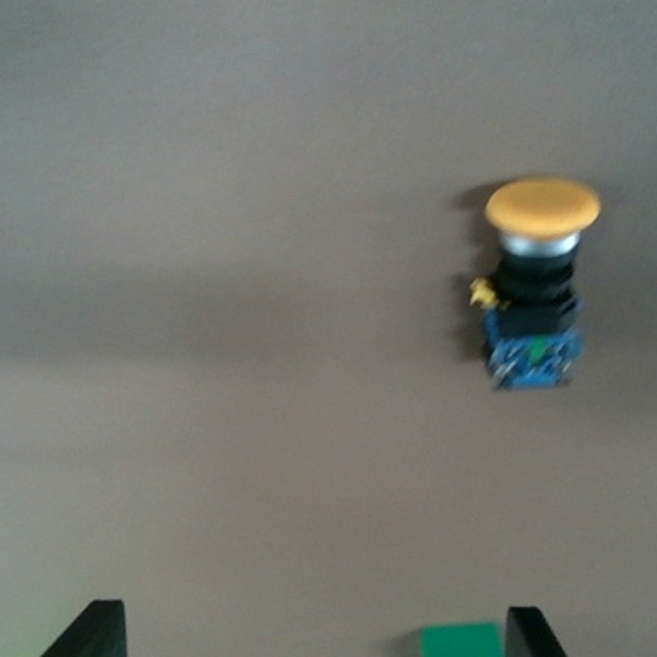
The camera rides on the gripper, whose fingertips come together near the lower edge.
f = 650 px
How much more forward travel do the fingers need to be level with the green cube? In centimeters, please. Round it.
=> around 22 centimetres
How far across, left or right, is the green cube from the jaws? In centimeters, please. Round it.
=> 8 centimetres right
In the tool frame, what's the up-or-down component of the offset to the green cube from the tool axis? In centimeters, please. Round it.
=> 12 centimetres down
